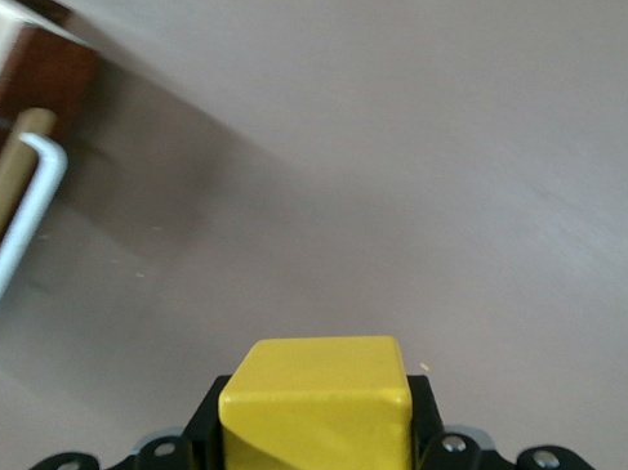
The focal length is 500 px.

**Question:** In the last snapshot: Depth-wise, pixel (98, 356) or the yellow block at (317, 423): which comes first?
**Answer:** Going with the yellow block at (317, 423).

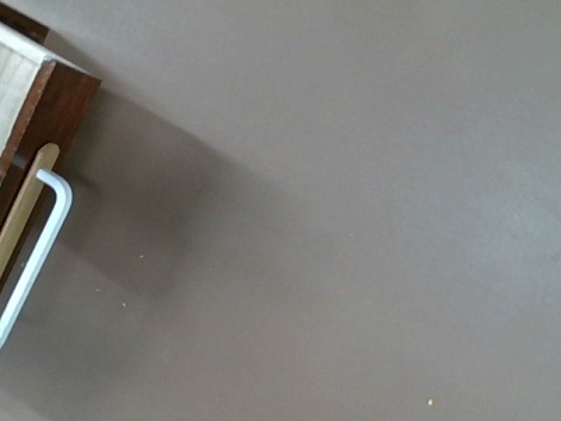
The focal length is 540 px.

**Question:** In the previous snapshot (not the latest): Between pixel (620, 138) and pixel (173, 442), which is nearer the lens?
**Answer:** Pixel (173, 442) is closer to the camera.

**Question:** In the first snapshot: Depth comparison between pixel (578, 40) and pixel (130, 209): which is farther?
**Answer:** The more distant is pixel (130, 209).

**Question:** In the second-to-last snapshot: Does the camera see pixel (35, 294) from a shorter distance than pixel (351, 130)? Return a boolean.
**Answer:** False

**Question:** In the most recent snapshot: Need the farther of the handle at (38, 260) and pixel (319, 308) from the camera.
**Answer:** Pixel (319, 308) is farther.

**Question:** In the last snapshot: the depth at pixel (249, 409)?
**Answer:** That's 537 millimetres.

